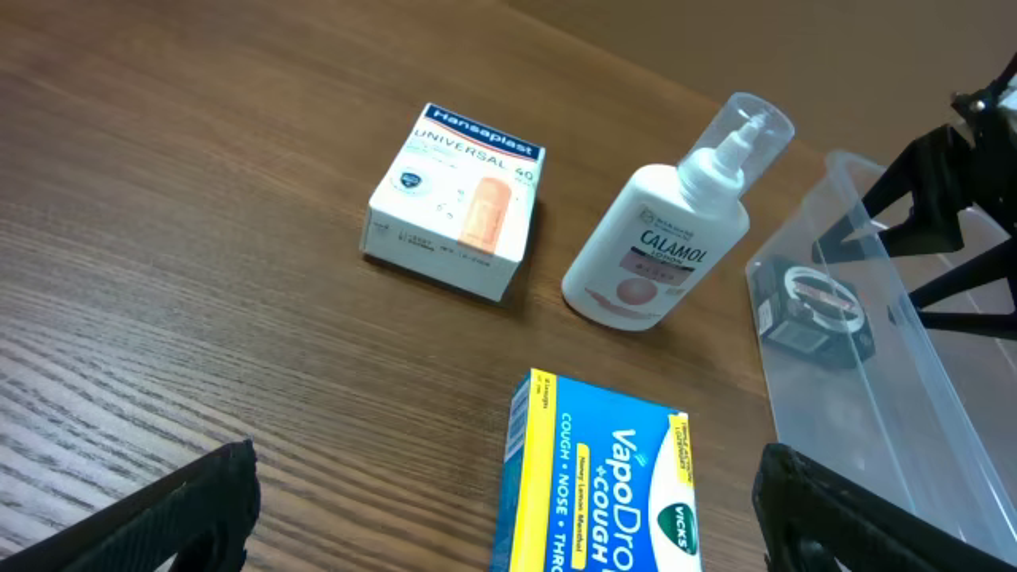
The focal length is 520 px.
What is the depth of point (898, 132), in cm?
55.7
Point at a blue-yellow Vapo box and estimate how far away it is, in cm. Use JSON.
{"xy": [598, 491], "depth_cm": 20.3}
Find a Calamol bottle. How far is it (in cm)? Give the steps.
Pixel: (672, 224)
Opposite edges: (583, 313), (780, 110)
Size in pixels = √((780 − 583)² + (313 − 110)²) = 283 px
Actual size ≈ 14.0 cm
Distance from the camera = focal length × actual size ÷ size in pixels = 520 × 14.0 ÷ 283 = 25.7 cm
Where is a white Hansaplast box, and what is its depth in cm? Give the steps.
Pixel: (450, 207)
Opposite edges: (386, 174), (529, 227)
Size in pixels = √((529 − 386)² + (227 − 174)²) = 153 px
Actual size ≈ 7.9 cm
Distance from the camera = focal length × actual size ÷ size in pixels = 520 × 7.9 ÷ 153 = 26.8 cm
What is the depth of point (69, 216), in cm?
23.5
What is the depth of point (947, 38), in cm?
49.0
